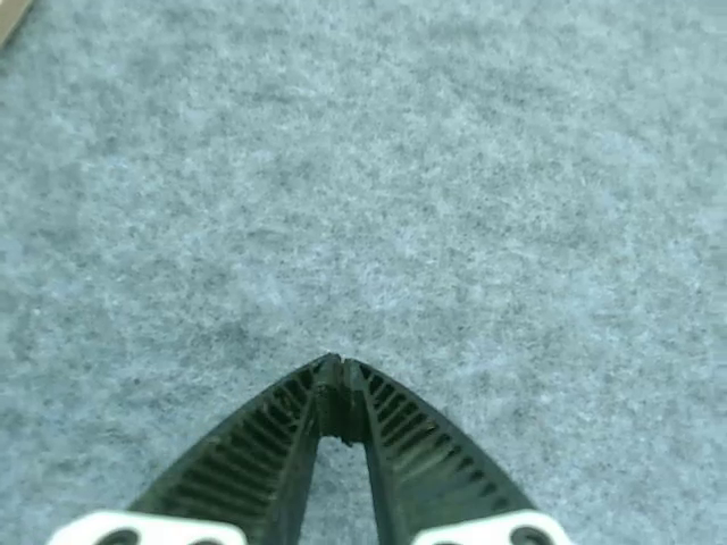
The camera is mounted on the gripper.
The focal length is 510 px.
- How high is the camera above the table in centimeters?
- 13.5 cm
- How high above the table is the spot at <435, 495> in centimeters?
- 5.1 cm
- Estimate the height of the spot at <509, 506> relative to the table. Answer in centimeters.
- 5.6 cm
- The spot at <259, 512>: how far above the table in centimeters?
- 4.9 cm
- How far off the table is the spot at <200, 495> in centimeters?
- 4.7 cm
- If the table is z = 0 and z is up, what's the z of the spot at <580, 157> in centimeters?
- 0.0 cm
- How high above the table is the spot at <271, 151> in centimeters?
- 0.0 cm
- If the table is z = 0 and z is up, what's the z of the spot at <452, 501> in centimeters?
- 5.3 cm
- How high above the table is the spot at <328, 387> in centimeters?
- 2.2 cm
